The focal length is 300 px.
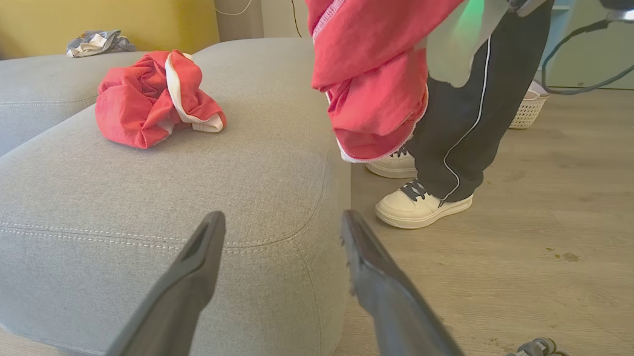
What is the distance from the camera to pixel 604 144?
118.1 cm

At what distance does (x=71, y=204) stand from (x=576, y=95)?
2.17 metres

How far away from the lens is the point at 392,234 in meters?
0.78

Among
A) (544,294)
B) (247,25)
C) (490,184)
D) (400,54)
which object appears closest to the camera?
(400,54)

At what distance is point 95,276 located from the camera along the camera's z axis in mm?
294

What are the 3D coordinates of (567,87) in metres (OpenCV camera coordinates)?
(1.374, -0.499, 1.709)

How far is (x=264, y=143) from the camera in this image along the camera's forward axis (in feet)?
1.29

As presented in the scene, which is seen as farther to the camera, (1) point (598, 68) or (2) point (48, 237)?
(1) point (598, 68)

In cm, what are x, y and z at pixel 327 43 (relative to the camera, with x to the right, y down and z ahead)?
(0.7, -9.0, 20.1)

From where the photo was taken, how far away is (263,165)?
0.36m

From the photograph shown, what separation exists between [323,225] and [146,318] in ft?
0.92

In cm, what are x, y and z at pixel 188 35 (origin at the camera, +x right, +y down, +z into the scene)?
(-49.3, -54.6, 110.4)

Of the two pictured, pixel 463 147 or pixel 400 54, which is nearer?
pixel 400 54

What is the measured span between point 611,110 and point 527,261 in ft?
4.23

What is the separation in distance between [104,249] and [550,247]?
2.983 feet

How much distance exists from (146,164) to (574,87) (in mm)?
2169

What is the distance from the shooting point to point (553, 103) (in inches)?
60.26

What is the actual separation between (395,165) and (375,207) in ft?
0.60

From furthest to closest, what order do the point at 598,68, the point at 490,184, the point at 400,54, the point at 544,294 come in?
the point at 598,68
the point at 490,184
the point at 544,294
the point at 400,54

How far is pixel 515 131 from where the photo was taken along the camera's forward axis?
50.18 inches

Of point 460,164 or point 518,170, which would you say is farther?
point 518,170

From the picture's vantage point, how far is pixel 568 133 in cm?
126.2

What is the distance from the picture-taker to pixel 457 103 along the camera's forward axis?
0.63 m
